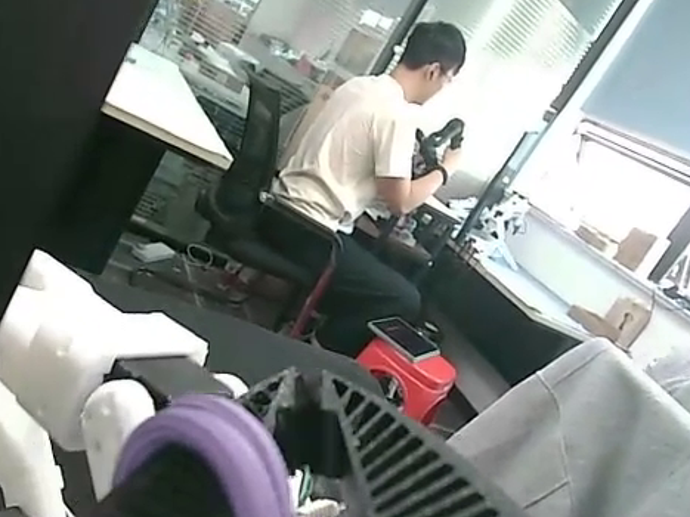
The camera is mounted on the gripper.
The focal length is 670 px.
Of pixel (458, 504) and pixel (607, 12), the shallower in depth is pixel (458, 504).
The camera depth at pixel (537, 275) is 2.86 metres.
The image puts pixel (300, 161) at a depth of 2.15 metres.
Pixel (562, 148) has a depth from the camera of 2.92 metres.
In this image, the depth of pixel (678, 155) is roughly 2.47 metres.
